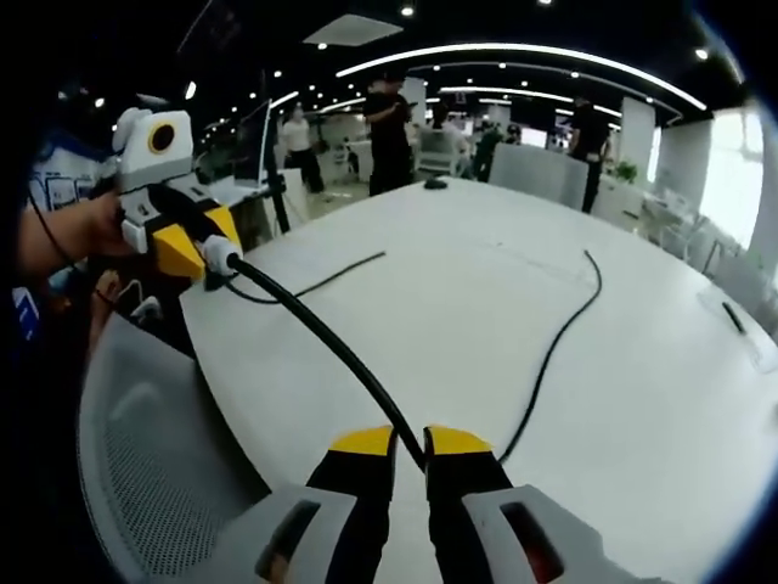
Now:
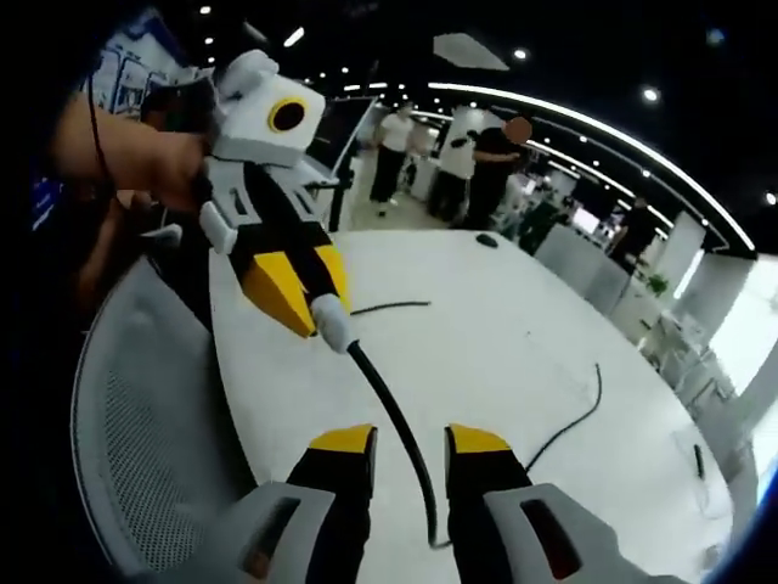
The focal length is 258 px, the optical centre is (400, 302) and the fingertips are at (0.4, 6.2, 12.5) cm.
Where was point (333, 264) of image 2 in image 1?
[222, 218]
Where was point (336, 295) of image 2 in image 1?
[222, 235]
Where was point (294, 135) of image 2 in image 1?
[175, 149]
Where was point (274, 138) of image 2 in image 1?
[160, 158]
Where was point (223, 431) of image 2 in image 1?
[227, 446]
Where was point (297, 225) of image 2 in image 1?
[192, 206]
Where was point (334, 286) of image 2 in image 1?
[222, 231]
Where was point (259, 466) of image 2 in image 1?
[271, 473]
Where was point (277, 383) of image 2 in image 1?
[264, 384]
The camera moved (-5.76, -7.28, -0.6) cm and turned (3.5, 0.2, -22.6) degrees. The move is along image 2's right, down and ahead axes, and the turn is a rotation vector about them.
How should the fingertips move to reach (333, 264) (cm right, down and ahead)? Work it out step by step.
Match in image 1: (222, 218)
Lens distortion: too large to triangulate
Estimated depth ≈ 15.1 cm
Right of the camera = (x - centre x) * depth / focal length = (333 - 400) * 15.1 / 258 = -3.9 cm
Down from the camera = (y - centre y) * depth / focal length = (264 - 302) * 15.1 / 258 = -2.2 cm
From the fingertips = (right, down, depth) - fingertips = (-3.9, -2.2, 15.1) - (0.4, 6.2, 12.5) = (-4.3, -8.4, 2.6) cm
If I closed now, would that point be between the fingertips? no
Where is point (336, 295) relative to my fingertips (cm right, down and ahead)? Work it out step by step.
Match in image 1: (222, 235)
Lens distortion: too large to triangulate
Estimated depth ≈ 13.7 cm
Right of the camera = (x - centre x) * depth / focal length = (336 - 400) * 13.7 / 258 = -3.4 cm
Down from the camera = (y - centre y) * depth / focal length = (295 - 302) * 13.7 / 258 = -0.4 cm
From the fingertips = (right, down, depth) - fingertips = (-3.4, -0.4, 13.7) - (0.4, 6.2, 12.5) = (-3.8, -6.6, 1.2) cm
If I closed now, would that point be between the fingertips? no
